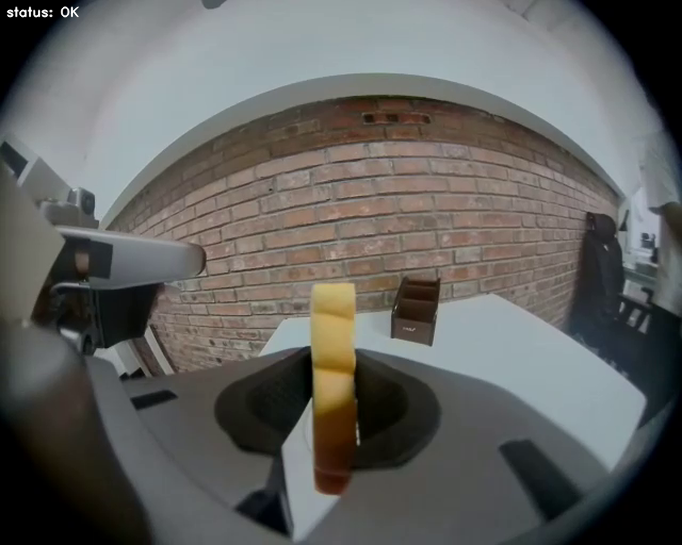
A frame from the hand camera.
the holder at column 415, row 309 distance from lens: 35 centimeters
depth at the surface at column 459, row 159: 38 centimeters
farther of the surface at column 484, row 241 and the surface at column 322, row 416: The surface at column 484, row 241
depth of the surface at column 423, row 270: 47 centimeters
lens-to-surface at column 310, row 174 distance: 43 centimeters
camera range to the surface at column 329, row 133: 40 centimeters
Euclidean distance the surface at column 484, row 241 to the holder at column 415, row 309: 38 centimeters
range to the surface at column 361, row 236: 47 centimeters
